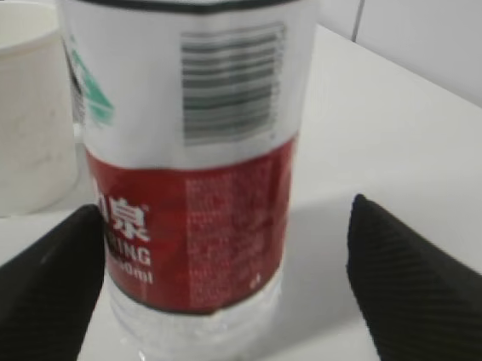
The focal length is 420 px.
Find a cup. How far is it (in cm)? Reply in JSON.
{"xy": [1, 164], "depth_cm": 20.0}
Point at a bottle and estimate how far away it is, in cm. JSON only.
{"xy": [190, 43], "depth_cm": 8.4}
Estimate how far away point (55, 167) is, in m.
0.220
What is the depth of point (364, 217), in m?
0.107
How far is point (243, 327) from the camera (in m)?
0.142
